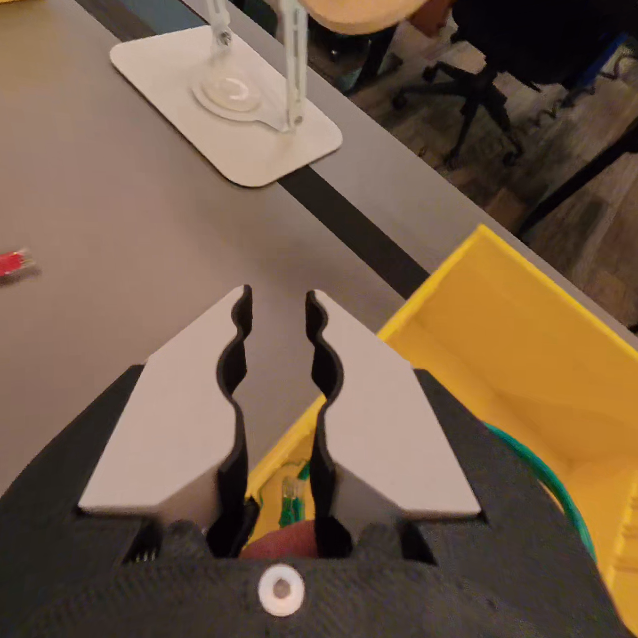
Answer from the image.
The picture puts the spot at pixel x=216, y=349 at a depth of 9.7 cm.
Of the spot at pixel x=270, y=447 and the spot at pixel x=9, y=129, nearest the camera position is the spot at pixel x=270, y=447.
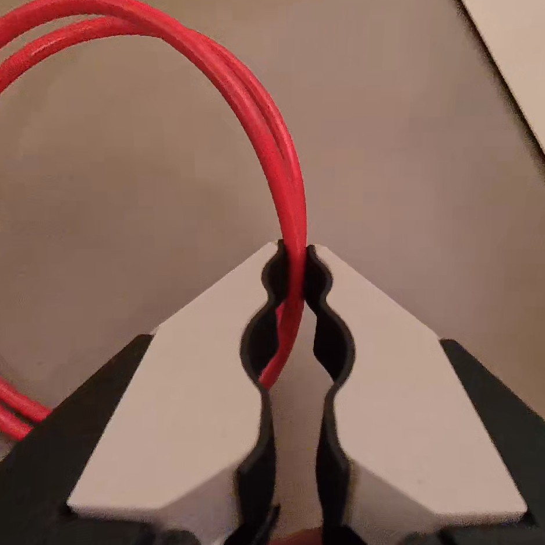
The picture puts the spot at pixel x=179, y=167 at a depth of 21.3 cm.
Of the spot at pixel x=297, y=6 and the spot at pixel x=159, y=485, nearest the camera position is the spot at pixel x=159, y=485.
